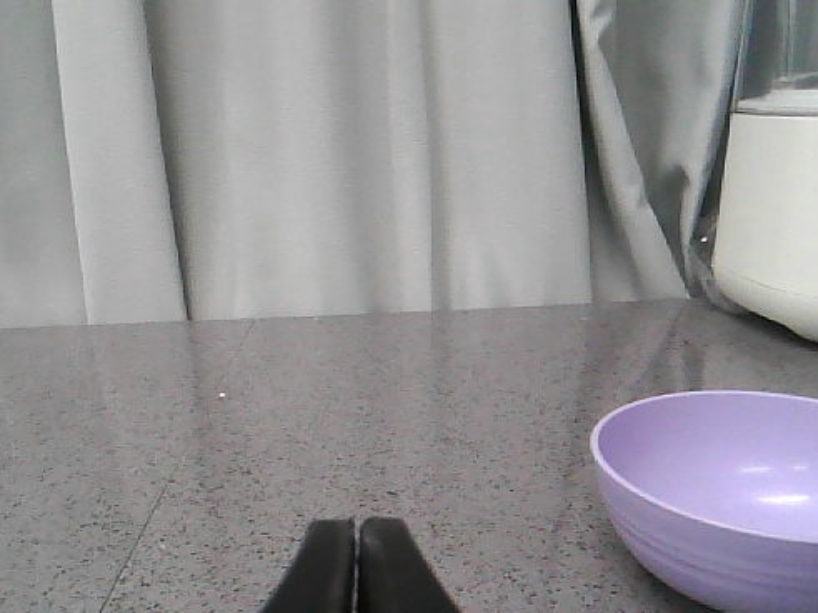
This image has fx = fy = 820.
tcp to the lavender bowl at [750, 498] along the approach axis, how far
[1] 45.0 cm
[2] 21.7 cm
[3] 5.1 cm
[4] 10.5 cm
[2] 21.7 cm

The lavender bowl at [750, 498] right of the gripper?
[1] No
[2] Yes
[2] Yes

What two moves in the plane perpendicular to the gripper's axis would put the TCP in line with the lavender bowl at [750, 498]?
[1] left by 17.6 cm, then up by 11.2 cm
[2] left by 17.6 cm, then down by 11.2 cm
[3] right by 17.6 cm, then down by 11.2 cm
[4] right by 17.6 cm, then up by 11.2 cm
[3] right by 17.6 cm, then down by 11.2 cm

